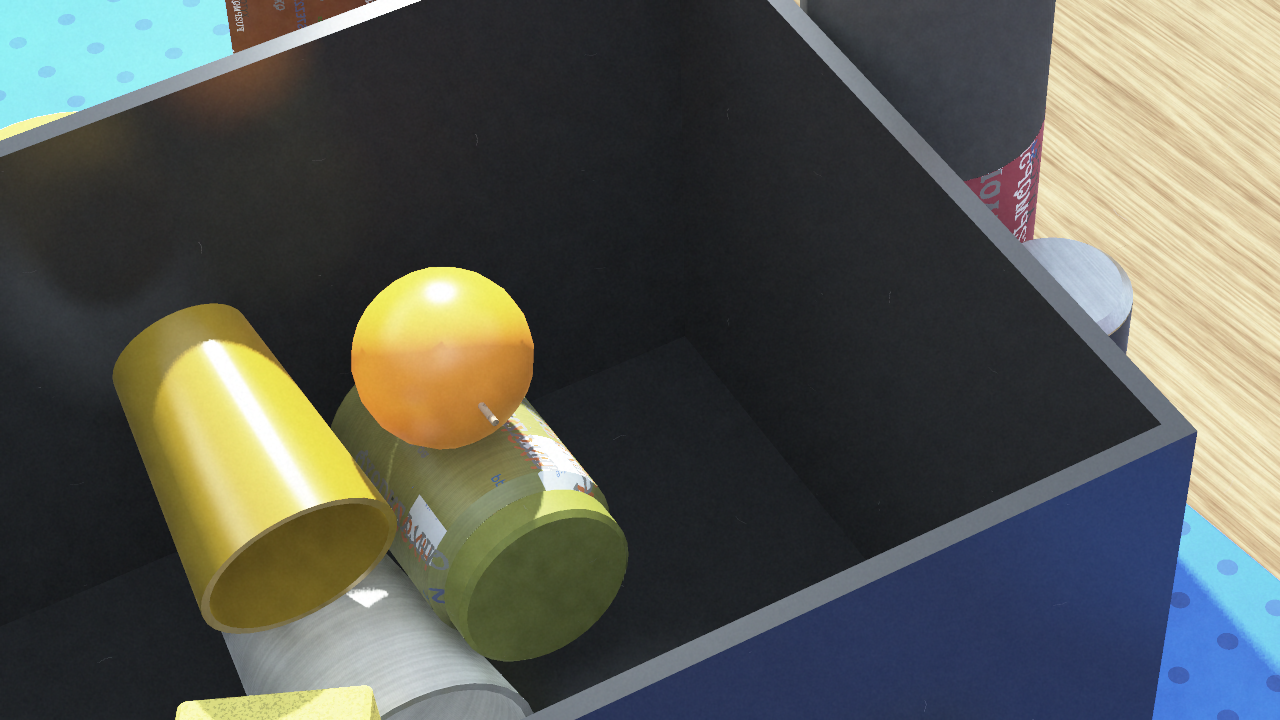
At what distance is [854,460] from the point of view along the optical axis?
45.69 inches

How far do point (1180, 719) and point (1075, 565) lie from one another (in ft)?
0.683

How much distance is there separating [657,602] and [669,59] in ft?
0.654

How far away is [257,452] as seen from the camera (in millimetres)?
1028

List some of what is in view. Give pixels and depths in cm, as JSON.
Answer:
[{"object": "cup", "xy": [247, 473], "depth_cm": 102.4}]

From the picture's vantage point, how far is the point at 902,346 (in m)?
1.084

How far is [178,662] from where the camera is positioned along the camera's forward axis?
116.1 centimetres

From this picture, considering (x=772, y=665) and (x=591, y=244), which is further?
(x=591, y=244)

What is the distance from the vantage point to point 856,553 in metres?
1.190

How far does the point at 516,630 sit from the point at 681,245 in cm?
22.0

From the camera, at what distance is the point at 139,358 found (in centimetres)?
106.0

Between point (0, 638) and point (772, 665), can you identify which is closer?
point (772, 665)

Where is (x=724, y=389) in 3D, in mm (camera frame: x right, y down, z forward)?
(33, 12, 1248)

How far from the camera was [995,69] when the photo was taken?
1074 mm

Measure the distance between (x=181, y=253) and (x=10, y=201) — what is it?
74 millimetres

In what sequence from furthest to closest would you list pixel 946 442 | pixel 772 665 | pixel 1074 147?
pixel 1074 147, pixel 946 442, pixel 772 665

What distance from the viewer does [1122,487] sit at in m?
0.936

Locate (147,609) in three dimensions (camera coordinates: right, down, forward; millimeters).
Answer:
(-182, 92, 1178)
